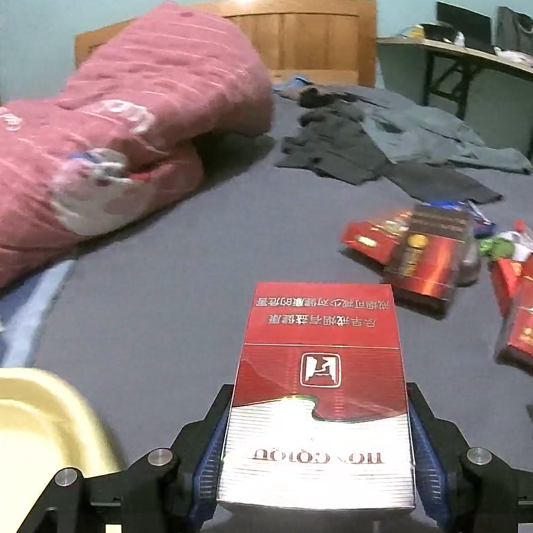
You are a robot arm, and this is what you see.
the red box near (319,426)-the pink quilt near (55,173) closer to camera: The red box
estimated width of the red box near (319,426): 5.1 cm
